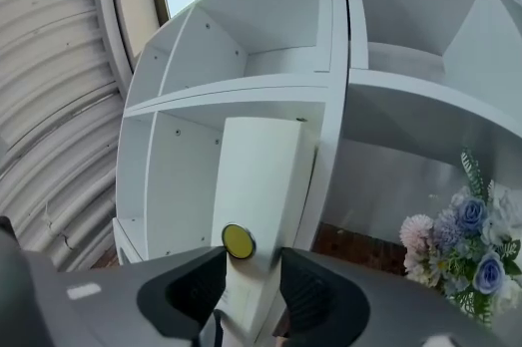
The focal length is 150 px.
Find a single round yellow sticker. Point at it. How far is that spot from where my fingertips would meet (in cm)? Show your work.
Where the fingertips would meet: pixel (245, 245), depth ≈ 10.7 cm
Single round yellow sticker: pixel (238, 240), depth ≈ 9.8 cm
Ahead = object depth − fingertip depth = 9.8 − 10.7 = -0.9 cm
Right of the fingertips ≈ -0.5 cm
Down from the fingertips ≈ -0.7 cm
Straight-line distance = √(ahead² + right² + down²) = √((-0.9)² + (-0.5)² + (-0.7)²) = 1.2 cm
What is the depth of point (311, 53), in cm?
33.1
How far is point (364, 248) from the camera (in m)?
0.619
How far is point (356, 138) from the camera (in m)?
0.247
